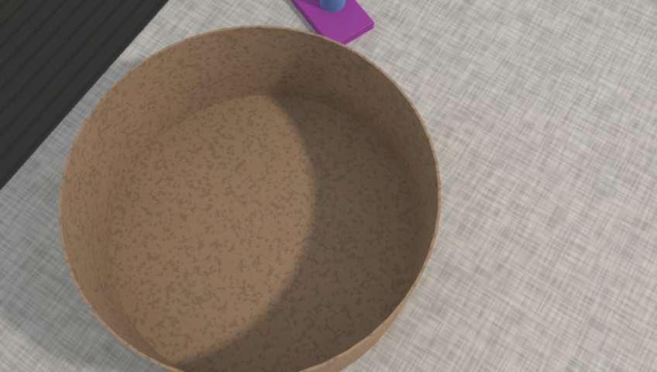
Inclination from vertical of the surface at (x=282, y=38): 0°
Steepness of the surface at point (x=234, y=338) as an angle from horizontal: 0°
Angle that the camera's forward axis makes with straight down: 22°
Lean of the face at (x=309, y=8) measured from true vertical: 90°
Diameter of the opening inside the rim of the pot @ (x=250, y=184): 0.228 metres
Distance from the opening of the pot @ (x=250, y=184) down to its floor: 0.089 metres
